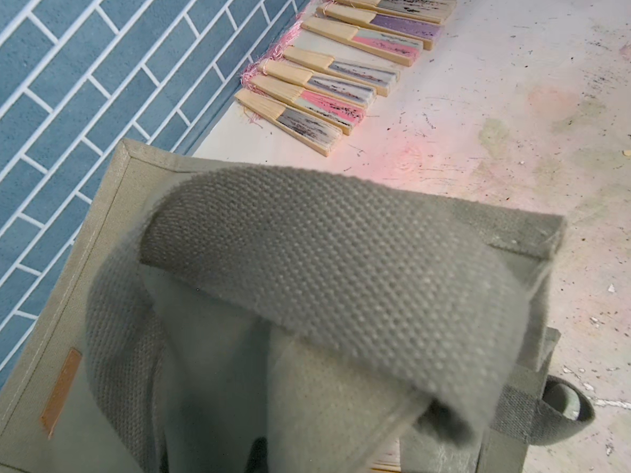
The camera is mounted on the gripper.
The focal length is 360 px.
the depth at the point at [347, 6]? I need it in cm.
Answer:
About 58.2 cm
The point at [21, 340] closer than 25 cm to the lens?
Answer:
No
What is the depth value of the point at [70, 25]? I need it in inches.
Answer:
About 15.2 in
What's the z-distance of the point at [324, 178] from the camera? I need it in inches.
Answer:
About 3.1 in
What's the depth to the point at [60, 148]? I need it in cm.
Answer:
About 42.9 cm
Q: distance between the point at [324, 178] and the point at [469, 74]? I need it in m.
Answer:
About 0.461 m
